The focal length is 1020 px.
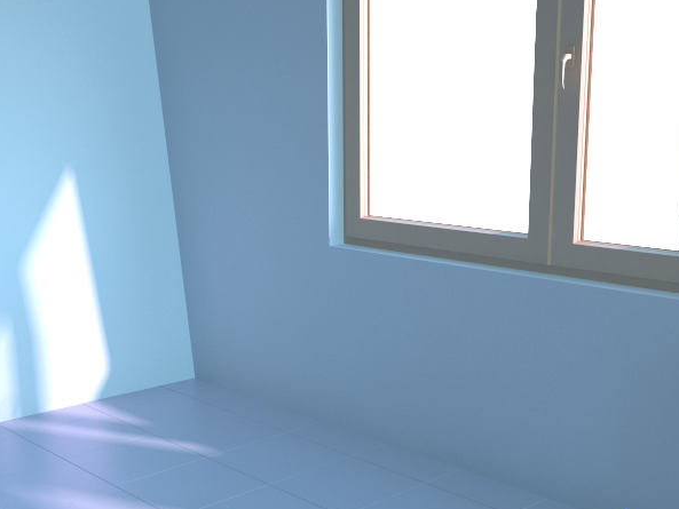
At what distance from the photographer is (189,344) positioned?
4.61 meters

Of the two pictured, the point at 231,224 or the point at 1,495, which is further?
the point at 231,224

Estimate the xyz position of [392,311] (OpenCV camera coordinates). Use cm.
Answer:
(19, 21, 367)

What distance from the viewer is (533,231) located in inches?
128

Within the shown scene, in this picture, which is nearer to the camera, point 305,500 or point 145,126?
point 305,500

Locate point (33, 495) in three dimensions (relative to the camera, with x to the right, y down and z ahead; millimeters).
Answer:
(-1016, 802, 3277)

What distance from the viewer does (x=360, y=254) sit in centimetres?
375

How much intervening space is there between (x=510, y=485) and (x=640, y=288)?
0.81 metres

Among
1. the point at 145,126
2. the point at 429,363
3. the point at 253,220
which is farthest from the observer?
the point at 145,126

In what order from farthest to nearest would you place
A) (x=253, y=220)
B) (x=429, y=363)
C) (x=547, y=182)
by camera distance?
(x=253, y=220) > (x=429, y=363) > (x=547, y=182)

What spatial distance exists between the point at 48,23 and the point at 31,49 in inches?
5.6

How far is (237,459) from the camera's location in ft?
11.8

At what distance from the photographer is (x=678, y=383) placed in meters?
2.90

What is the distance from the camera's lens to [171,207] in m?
4.56

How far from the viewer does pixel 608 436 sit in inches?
121

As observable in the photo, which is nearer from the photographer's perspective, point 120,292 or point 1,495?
point 1,495

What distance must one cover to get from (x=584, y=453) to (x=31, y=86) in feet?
8.44

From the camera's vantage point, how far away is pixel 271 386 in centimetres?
423

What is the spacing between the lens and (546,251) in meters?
3.23

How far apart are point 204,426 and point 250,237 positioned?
0.81 m

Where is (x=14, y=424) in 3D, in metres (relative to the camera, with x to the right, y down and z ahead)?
(-1.31, 0.68, 3.98)

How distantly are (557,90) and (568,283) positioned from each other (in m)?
0.58

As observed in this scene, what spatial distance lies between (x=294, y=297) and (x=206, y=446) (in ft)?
2.31
